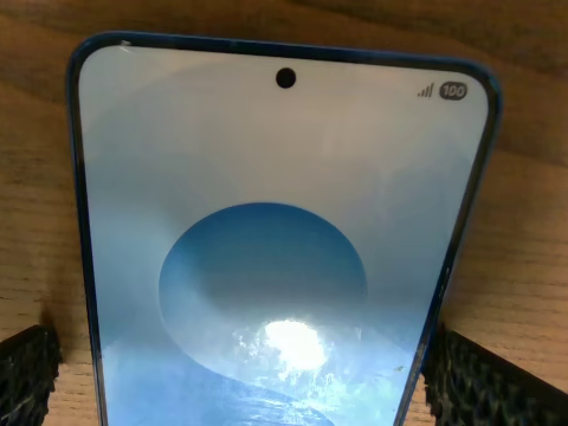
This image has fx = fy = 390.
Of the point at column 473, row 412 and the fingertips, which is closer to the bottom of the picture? the point at column 473, row 412
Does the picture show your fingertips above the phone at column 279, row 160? no
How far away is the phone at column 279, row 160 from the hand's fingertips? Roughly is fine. 0.05 meters
